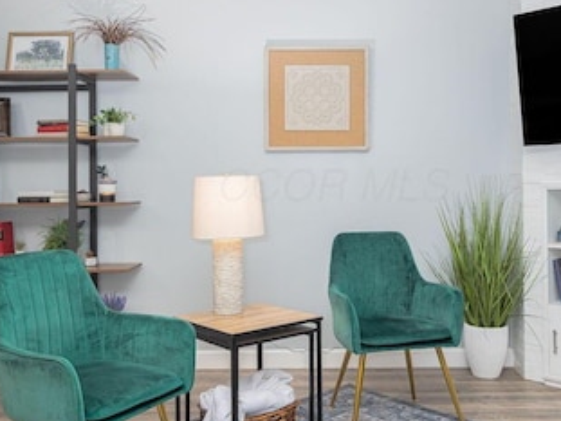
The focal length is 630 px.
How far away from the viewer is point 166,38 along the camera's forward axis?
13.5 ft

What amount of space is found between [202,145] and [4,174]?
130 centimetres

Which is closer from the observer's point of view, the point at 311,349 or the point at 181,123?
the point at 311,349

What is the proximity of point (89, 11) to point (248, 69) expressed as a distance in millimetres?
1105

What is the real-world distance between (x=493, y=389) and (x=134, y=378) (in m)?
2.14

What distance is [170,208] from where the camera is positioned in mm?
4146

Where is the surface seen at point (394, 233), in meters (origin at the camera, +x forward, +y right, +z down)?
(3.49, 0.64, 0.13)

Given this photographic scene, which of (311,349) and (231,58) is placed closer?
(311,349)

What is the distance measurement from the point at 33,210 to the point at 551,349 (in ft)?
10.9

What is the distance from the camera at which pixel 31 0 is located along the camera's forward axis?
13.7 ft

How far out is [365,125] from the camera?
3986mm

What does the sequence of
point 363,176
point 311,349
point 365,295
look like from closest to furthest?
point 311,349, point 365,295, point 363,176

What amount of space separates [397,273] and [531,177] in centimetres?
105

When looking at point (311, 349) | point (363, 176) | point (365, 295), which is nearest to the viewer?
point (311, 349)

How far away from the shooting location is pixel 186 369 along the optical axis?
2425 mm

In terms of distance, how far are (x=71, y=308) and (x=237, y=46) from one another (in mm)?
2135

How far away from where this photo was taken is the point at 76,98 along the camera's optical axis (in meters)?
3.92

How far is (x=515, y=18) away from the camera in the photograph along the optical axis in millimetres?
3539

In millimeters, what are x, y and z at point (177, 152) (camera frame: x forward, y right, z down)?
(4126, -659, -380)

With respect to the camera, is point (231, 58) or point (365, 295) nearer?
point (365, 295)

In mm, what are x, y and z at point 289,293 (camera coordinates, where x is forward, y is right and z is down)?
(4115, 67, 536)

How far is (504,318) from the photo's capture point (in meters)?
3.64

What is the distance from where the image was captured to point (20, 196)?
4174mm
